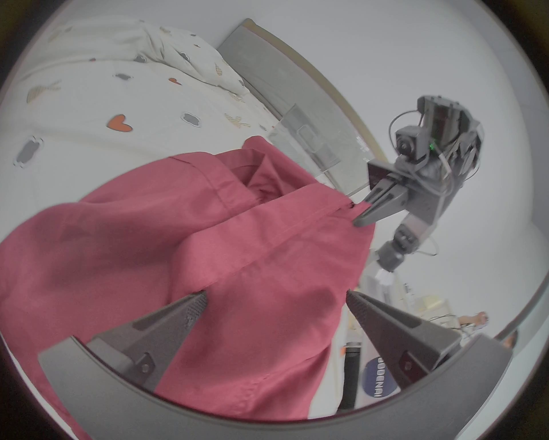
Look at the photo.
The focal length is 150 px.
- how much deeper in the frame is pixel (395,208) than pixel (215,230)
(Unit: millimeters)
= 35
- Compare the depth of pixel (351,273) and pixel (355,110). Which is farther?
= pixel (355,110)
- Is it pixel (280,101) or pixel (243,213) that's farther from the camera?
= pixel (280,101)
